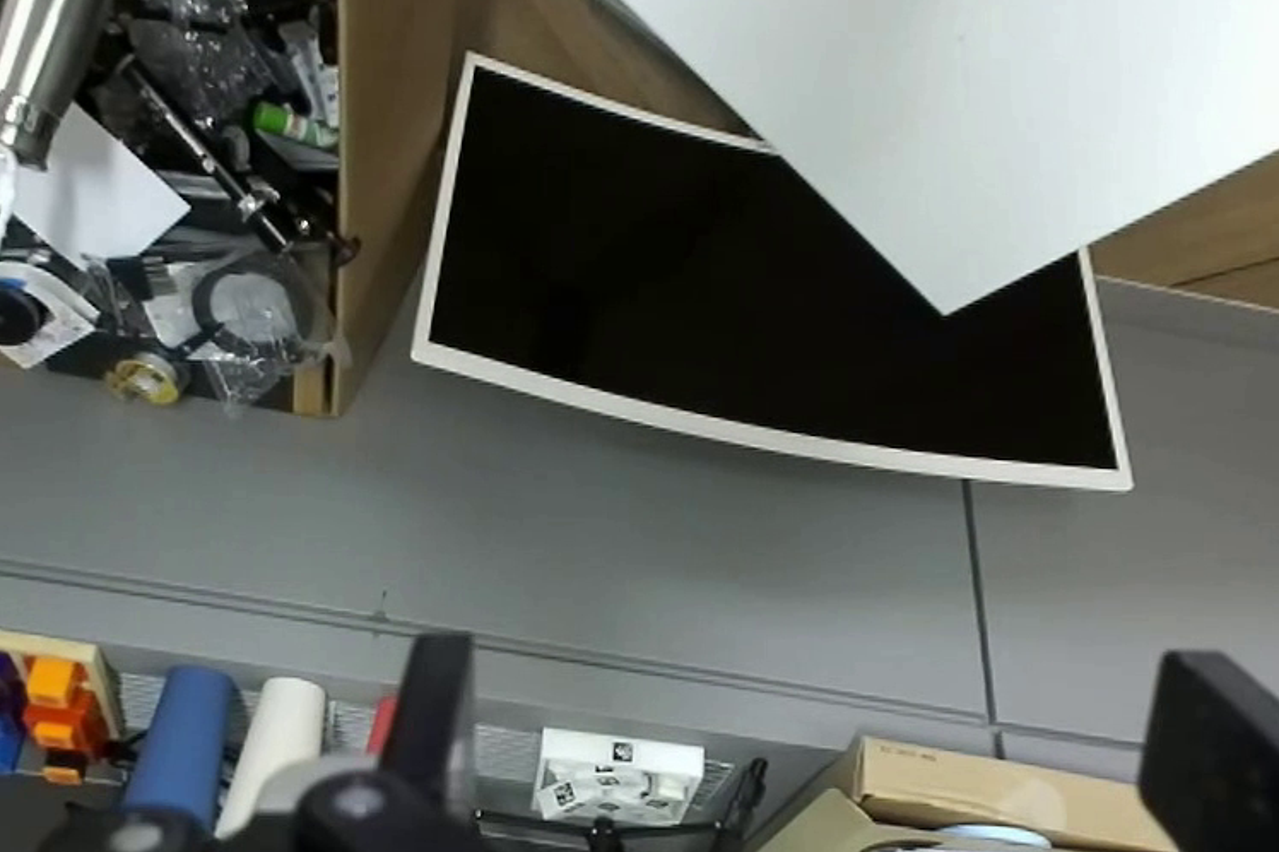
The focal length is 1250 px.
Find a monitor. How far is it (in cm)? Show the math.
Pixel: (744, 300)
Opposite edges: (436, 205), (1117, 404)
Size in the image = √((1117 − 436)² + (404 − 205)²) = 709 px
Actual size ≈ 73.0 cm
Depth = focal length × actual size ÷ size in the image = 1250 × 73.0 ÷ 709 = 128.7 cm
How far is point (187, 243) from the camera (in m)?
1.129
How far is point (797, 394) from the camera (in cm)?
124.4
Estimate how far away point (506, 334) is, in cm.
118.0
